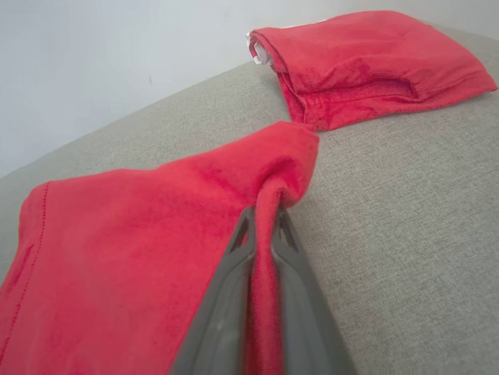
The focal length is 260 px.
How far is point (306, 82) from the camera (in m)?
0.179
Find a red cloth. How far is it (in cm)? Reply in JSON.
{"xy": [367, 65], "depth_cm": 17.9}
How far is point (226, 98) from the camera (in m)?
0.274
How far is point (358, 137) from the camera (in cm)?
18.6
